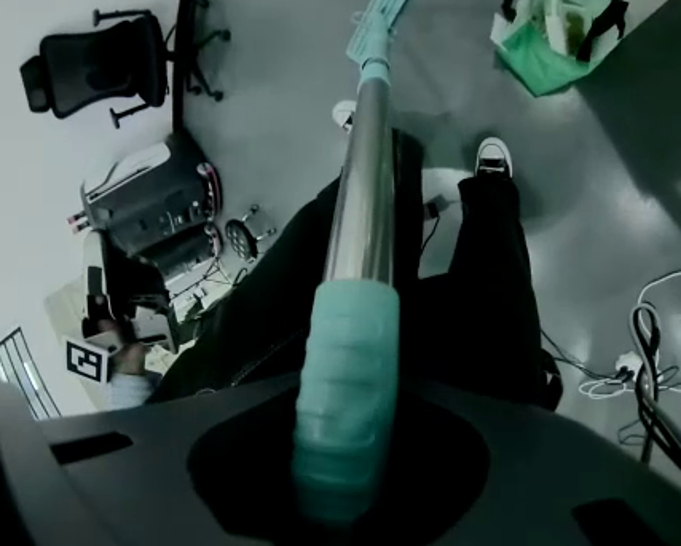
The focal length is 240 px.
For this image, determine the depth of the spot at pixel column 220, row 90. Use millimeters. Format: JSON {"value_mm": 1174}
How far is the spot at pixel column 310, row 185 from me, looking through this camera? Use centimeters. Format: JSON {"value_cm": 115.3}
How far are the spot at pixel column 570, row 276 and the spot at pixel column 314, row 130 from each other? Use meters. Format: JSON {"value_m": 1.132}
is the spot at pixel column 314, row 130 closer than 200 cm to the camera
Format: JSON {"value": true}
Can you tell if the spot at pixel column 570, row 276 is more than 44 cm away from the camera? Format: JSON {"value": true}
